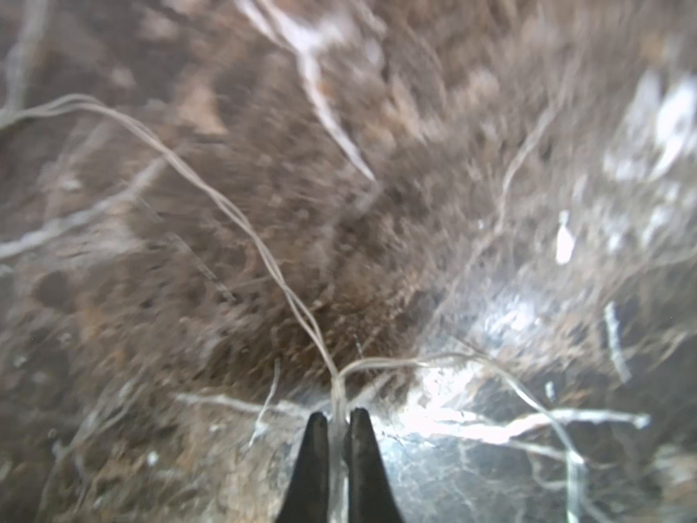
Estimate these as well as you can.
Q1. In this picture, how far from the camera is the spot at pixel (x=475, y=113)? Measure in meters. Roughly is fine.
A1. I'd say 0.10 m.

Q2. What's the camera's distance to the spot at pixel (x=500, y=465)? Measure in meters. Roughly is fine.
A2. Around 0.11 m.

Q3. Along the viewing direction, how far away is the spot at pixel (x=457, y=270)? Measure in meters. Roughly is fine.
A3. It's 0.10 m away.

Q4. What depth does the camera see the spot at pixel (x=22, y=45) at? Measure in meters. Roughly is fine.
A4. It's 0.10 m away.

Q5. Tell me the distance from the viewpoint to the spot at pixel (x=149, y=40). Measure in meters. Roughly is fine.
A5. I'd estimate 0.10 m.

Q6. Say how far the spot at pixel (x=457, y=270) is from the spot at pixel (x=149, y=40). Measure in meters. Roughly is fine.
A6. About 0.13 m, straight-line.

